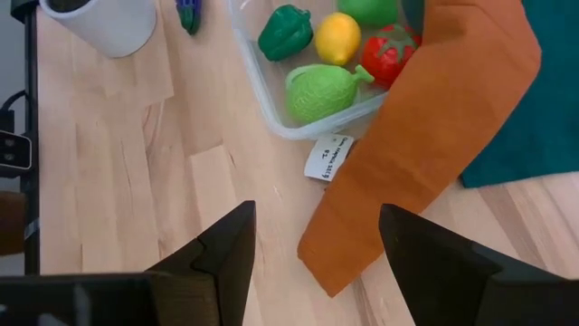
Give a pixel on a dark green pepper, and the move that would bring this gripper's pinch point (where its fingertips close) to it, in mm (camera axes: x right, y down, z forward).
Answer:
(285, 33), offset (-12, -144, 168)

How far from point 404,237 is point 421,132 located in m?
0.137

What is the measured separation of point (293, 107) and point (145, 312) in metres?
0.243

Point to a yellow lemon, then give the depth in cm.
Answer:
(339, 38), 26.5 cm

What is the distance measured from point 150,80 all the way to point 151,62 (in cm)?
2.6

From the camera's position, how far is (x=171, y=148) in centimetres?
32.5

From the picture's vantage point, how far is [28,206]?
13.83 inches

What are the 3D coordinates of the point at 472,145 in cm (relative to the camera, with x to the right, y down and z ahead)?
(13.1, -1.4, 20.5)

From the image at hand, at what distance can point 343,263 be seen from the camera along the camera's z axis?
0.755ft

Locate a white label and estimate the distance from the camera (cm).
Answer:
(327,156), 27.1 cm

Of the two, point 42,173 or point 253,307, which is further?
point 42,173

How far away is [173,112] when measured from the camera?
13.23 inches

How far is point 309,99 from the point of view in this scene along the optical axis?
0.258 m

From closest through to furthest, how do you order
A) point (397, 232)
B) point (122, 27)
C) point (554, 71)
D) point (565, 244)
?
point (397, 232) < point (565, 244) < point (554, 71) < point (122, 27)

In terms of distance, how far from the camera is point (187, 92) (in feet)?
1.110

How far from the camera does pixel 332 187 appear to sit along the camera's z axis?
0.779 feet

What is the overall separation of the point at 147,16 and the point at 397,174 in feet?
1.149

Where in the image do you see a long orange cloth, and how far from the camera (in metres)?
(435, 127), 0.202 metres

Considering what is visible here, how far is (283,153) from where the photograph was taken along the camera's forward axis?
0.964 feet

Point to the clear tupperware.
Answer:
(261, 89)

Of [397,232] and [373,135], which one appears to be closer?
[397,232]

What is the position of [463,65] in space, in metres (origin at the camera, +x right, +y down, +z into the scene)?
(0.116, -0.066, 0.191)
